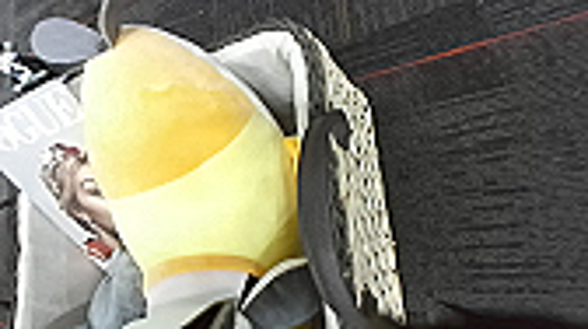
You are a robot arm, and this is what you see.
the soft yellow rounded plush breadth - 13.2 centimetres
